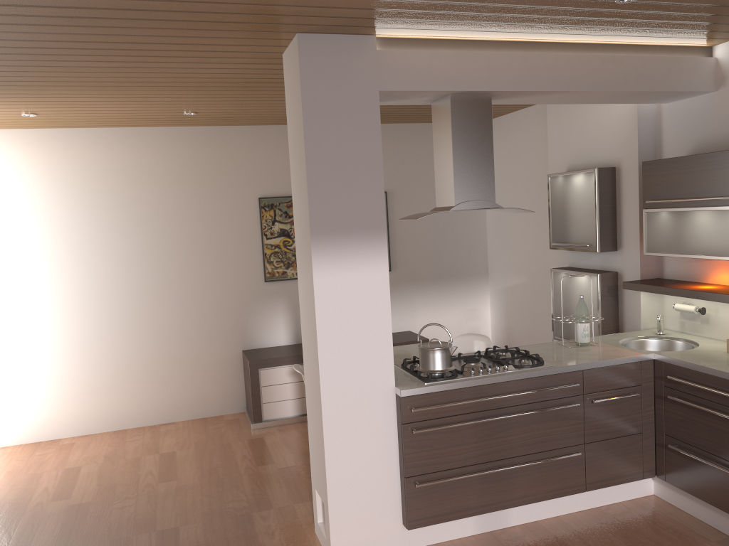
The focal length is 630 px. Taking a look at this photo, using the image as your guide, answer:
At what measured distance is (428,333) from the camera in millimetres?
6561

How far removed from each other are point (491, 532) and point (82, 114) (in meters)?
4.11

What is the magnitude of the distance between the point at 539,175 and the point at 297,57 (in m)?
3.22

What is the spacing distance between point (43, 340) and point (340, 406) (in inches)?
137

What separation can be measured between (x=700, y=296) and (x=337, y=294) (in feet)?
7.03

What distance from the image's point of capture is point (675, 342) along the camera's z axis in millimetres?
4069

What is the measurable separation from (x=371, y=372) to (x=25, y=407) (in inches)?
148

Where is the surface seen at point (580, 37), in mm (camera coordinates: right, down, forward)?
(1167, -1274, 3409)

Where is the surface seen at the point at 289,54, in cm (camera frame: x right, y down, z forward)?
(-39, -112, 324)

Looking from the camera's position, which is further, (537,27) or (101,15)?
(537,27)

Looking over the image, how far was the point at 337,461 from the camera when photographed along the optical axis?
3248 millimetres

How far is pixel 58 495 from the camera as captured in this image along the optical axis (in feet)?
14.4

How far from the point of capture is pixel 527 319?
239 inches

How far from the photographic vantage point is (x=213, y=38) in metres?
3.04

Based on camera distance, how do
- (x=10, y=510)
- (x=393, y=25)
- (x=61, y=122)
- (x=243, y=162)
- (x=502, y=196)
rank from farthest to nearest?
(x=502, y=196) > (x=243, y=162) > (x=61, y=122) > (x=10, y=510) > (x=393, y=25)

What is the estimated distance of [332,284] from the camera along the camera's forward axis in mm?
3173

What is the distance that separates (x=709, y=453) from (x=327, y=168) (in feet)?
8.30

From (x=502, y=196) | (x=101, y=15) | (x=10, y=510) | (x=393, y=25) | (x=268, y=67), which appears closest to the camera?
(x=101, y=15)

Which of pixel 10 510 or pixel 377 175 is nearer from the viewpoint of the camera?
pixel 377 175

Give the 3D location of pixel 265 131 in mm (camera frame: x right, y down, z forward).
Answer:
(-924, -1324, 5917)

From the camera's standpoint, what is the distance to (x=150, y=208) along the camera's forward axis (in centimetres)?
566

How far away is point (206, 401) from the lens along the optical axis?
593 cm
